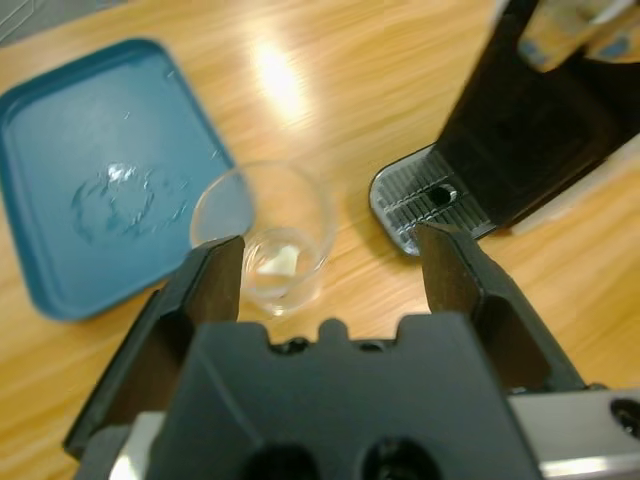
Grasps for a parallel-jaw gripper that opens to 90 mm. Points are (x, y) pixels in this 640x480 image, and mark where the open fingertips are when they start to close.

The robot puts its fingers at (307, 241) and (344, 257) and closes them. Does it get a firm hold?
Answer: Yes

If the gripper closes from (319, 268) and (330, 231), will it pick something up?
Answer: No

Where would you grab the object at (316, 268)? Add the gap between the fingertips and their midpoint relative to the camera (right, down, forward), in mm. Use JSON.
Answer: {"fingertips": [[298, 255], [332, 279]], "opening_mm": 32, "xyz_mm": [-9, 6, 225]}

